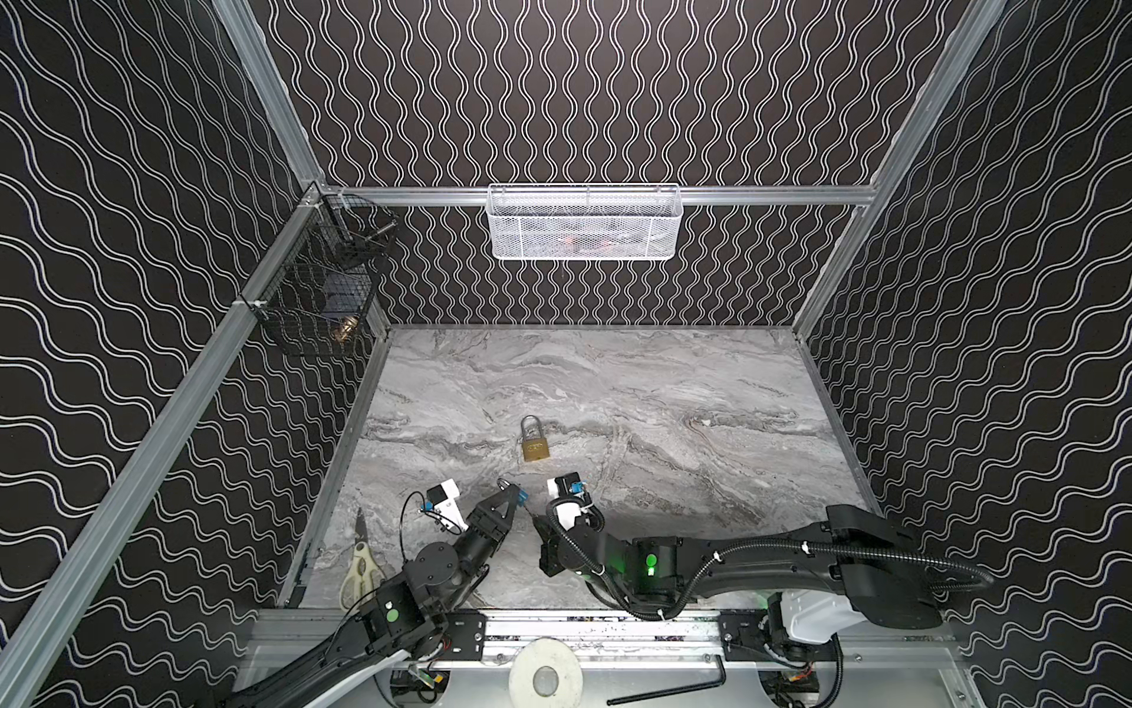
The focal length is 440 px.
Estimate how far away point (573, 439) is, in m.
1.01
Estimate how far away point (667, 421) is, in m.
1.04
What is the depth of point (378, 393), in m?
1.09
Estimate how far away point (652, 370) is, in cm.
114.6
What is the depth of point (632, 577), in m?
0.57
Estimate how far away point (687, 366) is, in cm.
114.6
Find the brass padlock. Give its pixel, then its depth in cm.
(533, 448), 98.2 cm
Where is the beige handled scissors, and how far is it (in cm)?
(365, 575), 82.3 cm
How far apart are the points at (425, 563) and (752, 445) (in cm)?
74.0
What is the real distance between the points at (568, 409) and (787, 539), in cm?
64.0
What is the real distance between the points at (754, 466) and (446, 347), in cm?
82.2
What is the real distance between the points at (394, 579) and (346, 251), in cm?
68.3
